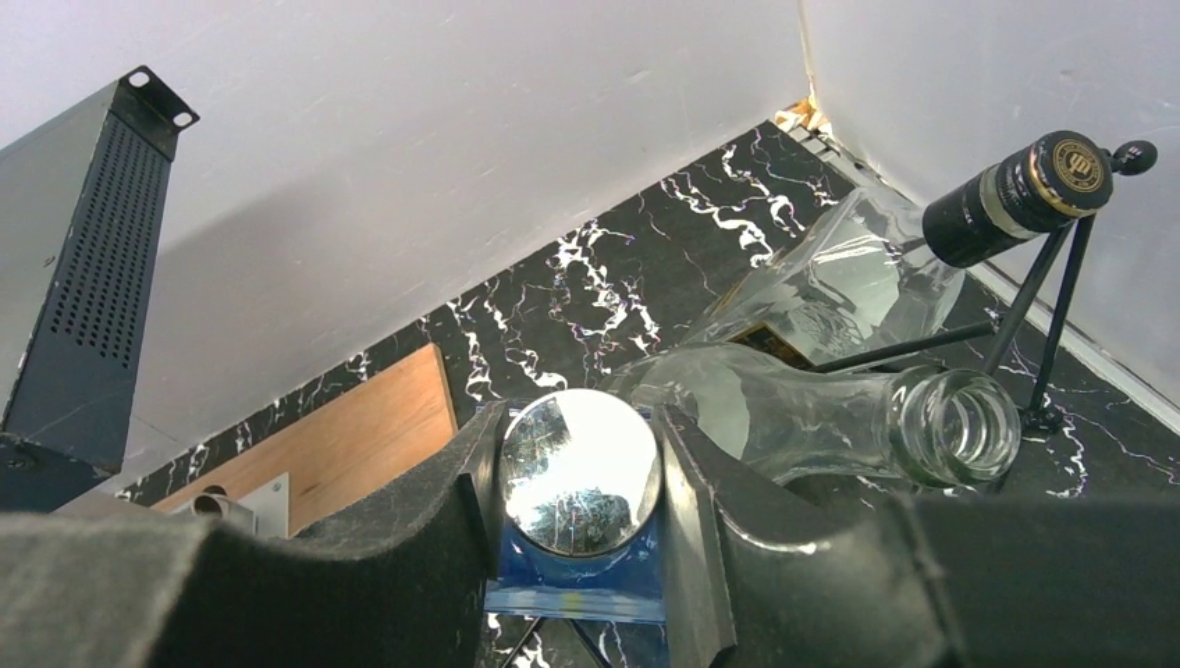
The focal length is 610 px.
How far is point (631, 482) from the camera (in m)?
0.116
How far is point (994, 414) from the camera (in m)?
0.148
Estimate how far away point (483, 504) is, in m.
0.098
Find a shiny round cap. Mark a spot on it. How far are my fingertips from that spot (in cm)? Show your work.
Where the fingertips would meet: pixel (559, 411), depth ≈ 14.9 cm
Shiny round cap: pixel (579, 455), depth ≈ 11.8 cm
Ahead = object depth − fingertip depth = 11.8 − 14.9 = -3.1 cm
Right of the fingertips ≈ 0.6 cm
Down from the fingertips ≈ 0.5 cm
Straight-line distance = √(ahead² + right² + down²) = √((-3.1)² + 0.6² + 0.5²) = 3.2 cm
